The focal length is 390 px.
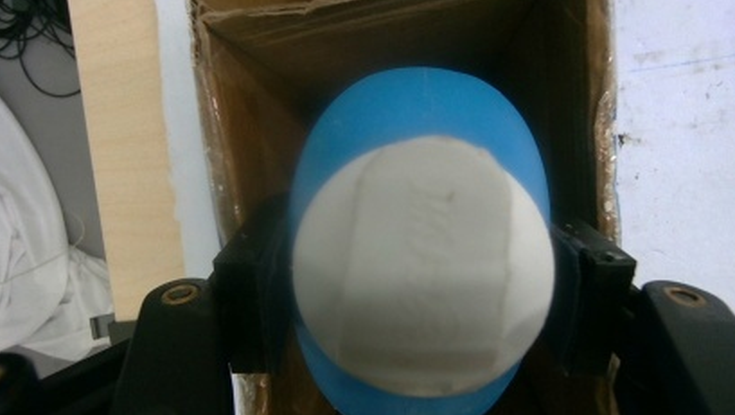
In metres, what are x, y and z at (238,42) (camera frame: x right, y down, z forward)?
(-0.037, -0.047, 0.110)

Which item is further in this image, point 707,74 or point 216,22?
point 707,74

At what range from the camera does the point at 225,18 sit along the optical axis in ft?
0.319

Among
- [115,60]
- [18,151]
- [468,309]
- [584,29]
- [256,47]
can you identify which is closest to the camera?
[468,309]

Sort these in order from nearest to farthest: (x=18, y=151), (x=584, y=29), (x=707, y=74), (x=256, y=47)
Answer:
(x=584, y=29) → (x=256, y=47) → (x=707, y=74) → (x=18, y=151)

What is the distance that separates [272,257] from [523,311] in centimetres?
4.8

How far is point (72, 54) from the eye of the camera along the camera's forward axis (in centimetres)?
102.7

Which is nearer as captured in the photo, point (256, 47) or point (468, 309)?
point (468, 309)

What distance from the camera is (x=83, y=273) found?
1.019 m

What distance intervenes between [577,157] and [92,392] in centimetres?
10.5

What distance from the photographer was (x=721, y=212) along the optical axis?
9.06 inches

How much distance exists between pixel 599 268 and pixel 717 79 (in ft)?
0.785

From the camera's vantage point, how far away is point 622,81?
233 mm

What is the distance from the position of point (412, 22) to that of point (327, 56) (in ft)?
0.099

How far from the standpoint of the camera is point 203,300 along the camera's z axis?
70 millimetres

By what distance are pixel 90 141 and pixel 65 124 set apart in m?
0.957

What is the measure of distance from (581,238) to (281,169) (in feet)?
0.317

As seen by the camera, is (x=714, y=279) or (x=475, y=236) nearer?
(x=475, y=236)

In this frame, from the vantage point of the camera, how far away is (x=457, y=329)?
0.066 m

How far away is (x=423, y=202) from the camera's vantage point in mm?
67

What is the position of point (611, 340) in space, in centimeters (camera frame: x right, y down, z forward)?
(4.9, 2.7, 7.8)

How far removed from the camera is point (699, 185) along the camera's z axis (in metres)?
0.231

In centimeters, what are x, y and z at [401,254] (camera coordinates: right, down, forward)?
(0.6, 0.8, 6.6)
